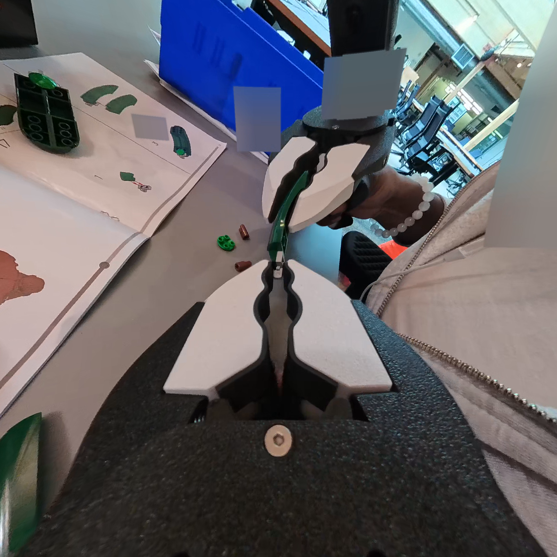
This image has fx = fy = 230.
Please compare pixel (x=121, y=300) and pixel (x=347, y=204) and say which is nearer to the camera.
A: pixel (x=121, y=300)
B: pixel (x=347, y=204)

A

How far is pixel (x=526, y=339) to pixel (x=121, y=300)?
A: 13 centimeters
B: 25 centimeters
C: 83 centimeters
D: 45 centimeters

B

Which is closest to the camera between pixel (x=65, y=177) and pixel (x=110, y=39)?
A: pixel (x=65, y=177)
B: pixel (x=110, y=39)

A

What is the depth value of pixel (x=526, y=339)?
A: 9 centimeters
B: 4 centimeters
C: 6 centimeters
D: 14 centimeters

D

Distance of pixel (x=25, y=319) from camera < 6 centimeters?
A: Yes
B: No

B

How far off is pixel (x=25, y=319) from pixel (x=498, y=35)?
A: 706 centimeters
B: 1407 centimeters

A

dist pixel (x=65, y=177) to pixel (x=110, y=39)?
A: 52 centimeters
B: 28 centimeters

B

